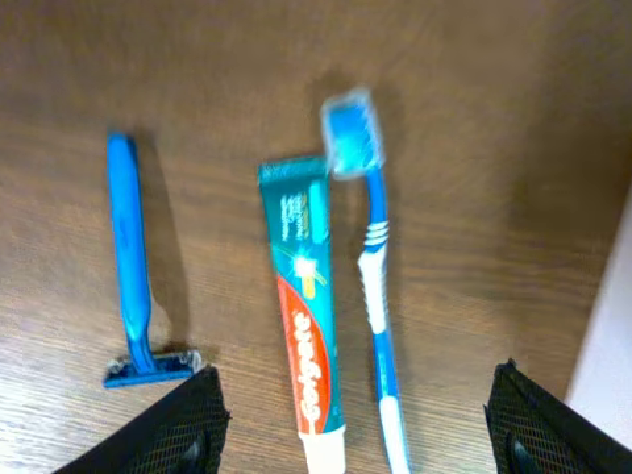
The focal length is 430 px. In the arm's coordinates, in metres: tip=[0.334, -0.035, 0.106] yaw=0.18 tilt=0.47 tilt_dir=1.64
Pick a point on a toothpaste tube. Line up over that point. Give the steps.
Toothpaste tube: pixel (304, 335)
Going straight down, the gripper lands at: (344, 309)
Gap right in the picture: about -0.018 m
Gap up in the picture: about -0.009 m
Picture right, in the arm's axes = (cos(yaw), sin(yaw)) = (cos(0.18), sin(0.18)) = (0.984, 0.179)
Picture up, in the arm's axes = (-sin(yaw), cos(yaw)) = (-0.179, 0.984)
Move = gap right * picture right + gap up * picture up = -0.018 * (0.984, 0.179) + (-0.009) * (-0.179, 0.984) = (-0.016, -0.012) m
New position = tip + move = (0.334, -0.035) + (-0.016, -0.012) = (0.318, -0.047) m
Length of the move = sqrt((-0.016)^2 + (-0.012)^2) = 0.02000 m
Lined up already (within 0.02 m)? 0.02000 >= 0.02, so no
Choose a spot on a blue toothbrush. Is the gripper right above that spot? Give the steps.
Blue toothbrush: pixel (373, 263)
Going straight down, the gripper lands at: (344, 309)
Gap right in the picture: about 0.012 m
Gap up in the picture: about 0.023 m
Picture right, in the arm's axes = (cos(yaw), sin(yaw)) = (cos(0.18), sin(0.18)) = (0.984, 0.179)
Picture up, in the arm's axes = (-sin(yaw), cos(yaw)) = (-0.179, 0.984)
Move = gap right * picture right + gap up * picture up = 0.012 * (0.984, 0.179) + 0.023 * (-0.179, 0.984) = (0.008, 0.025) m
New position = tip + move = (0.334, -0.035) + (0.008, 0.025) = (0.342, -0.010) m
Length of the move = sqrt(0.008^2 + 0.025^2) = 0.026 m
Lined up (within 0.02 m)? 0.026 >= 0.02, so no
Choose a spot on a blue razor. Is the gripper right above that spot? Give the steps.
Blue razor: pixel (129, 269)
Going straight down, the gripper lands at: (344, 309)
Gap right in the picture: about -0.095 m
Gap up in the picture: about 0.020 m
Picture right, in the arm's axes = (cos(yaw), sin(yaw)) = (cos(0.18), sin(0.18)) = (0.984, 0.179)
Picture up, in the arm's axes = (-sin(yaw), cos(yaw)) = (-0.179, 0.984)
Move = gap right * picture right + gap up * picture up = -0.095 * (0.984, 0.179) + 0.020 * (-0.179, 0.984) = (-0.097, 0.003) m
New position = tip + move = (0.334, -0.035) + (-0.097, 0.003) = (0.237, -0.032) m
Length of the move = sqrt((-0.097)^2 + 0.003^2) = 0.097 m
Lined up (within 0.02 m)? 0.097 >= 0.02, so no
